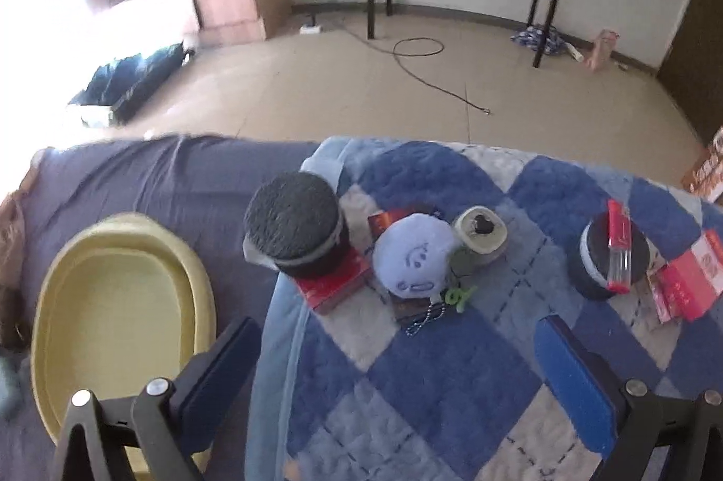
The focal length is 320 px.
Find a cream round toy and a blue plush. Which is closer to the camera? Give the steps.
Cream round toy: at (480, 228), depth ≈ 24.7 cm
Blue plush: at (414, 254), depth ≈ 21.2 cm
Comparison: 21.2 < 24.7
Answer: blue plush
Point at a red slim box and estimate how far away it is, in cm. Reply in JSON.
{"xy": [618, 245], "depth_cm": 21.3}
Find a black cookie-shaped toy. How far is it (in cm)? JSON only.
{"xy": [294, 226], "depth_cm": 20.5}
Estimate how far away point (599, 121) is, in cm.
116.4
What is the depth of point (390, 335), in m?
0.239
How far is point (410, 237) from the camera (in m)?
0.219
